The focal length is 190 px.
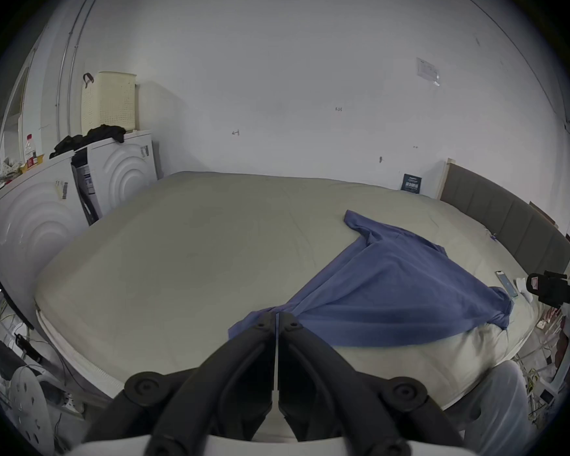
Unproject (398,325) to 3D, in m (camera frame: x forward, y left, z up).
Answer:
(0.266, -0.210, -0.175)

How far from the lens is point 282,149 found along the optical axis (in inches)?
43.79

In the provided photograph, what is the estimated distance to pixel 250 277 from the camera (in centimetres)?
36.3

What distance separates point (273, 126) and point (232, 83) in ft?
1.301

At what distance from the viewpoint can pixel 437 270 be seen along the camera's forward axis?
409mm

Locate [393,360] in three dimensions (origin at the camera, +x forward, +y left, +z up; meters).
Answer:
(0.209, -0.176, -0.207)

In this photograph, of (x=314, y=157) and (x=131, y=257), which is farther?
(x=314, y=157)

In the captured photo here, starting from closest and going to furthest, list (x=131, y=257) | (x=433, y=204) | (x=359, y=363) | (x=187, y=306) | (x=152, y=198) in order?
(x=359, y=363) → (x=187, y=306) → (x=131, y=257) → (x=152, y=198) → (x=433, y=204)

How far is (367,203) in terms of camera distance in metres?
0.789

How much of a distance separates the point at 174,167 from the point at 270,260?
1.219 metres

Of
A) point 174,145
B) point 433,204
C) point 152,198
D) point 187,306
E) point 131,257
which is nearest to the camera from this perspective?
point 187,306

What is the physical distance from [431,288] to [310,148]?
101.8 cm

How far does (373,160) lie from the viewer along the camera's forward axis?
3.651 feet

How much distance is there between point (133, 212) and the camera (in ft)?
1.920

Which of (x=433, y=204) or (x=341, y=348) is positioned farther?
(x=433, y=204)

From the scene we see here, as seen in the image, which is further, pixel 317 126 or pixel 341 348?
pixel 317 126

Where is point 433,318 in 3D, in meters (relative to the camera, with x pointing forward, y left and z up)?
(0.269, -0.308, -0.181)

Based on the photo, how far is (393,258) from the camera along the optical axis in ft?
1.417

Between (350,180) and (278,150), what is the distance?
1.701ft

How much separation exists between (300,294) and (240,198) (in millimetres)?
501

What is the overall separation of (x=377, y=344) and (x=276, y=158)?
3.699 ft

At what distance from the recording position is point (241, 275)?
1.198ft

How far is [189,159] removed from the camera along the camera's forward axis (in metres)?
1.150
